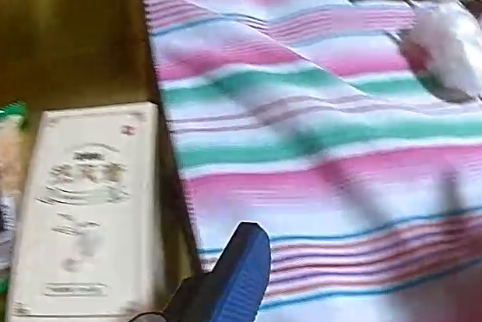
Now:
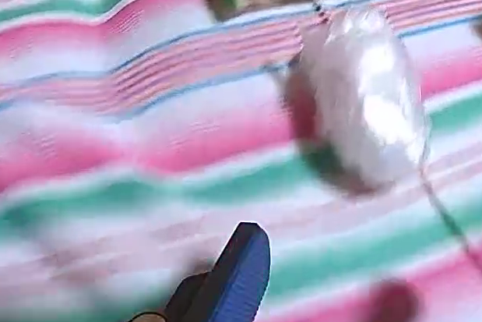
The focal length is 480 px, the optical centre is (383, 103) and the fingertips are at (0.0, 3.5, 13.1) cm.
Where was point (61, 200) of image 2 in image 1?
[268, 75]
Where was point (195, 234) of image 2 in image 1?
[358, 101]
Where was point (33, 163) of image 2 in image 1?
[241, 55]
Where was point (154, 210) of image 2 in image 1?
[332, 88]
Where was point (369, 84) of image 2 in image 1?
[464, 37]
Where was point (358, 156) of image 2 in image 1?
[455, 80]
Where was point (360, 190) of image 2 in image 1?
[454, 99]
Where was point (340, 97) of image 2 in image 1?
[445, 45]
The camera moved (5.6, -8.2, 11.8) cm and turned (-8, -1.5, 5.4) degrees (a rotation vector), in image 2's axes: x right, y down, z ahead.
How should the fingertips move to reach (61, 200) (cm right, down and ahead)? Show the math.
In image 1: (268, 75)
Lens distortion: too large to triangulate
Estimated depth ≈ 14.4 cm
Right of the camera ≈ -11.8 cm
Down from the camera ≈ 3.5 cm
Offset = (right, down, depth) - fingertips = (-11.8, 3.5, 14.4) - (0.0, 3.5, 13.1) = (-11.8, 0.0, 1.3) cm
Would the fingertips close on that exact spot? no
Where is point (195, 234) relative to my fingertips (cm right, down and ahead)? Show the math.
In image 1: (358, 101)
Lens distortion: significant, but it mostly cancels in the depth
Corrected for the turn = (358, 101) rotated by (8, 1.5, -5.4) degrees = (367, 35)
Parallax in y = 35 - 234 = -199 px
Pixels from centre = 35 - 103 = -68 px
Depth = (focal length * move down - pixels from centre * move ahead) / parallax = (480 * (-8.2) - (-68) * 11.8) / (-199) = (-3936 - (-802.4)) / (-199) = -3133.6 / (-199) = 15.7 cm
Right of the camera ≈ -6.7 cm
Down from the camera ≈ 4.7 cm
Offset = (right, down, depth) - fingertips = (-6.7, 4.7, 15.7) - (0.0, 3.5, 13.1) = (-6.7, 1.2, 2.6) cm
Would the fingertips close on that exact spot? no
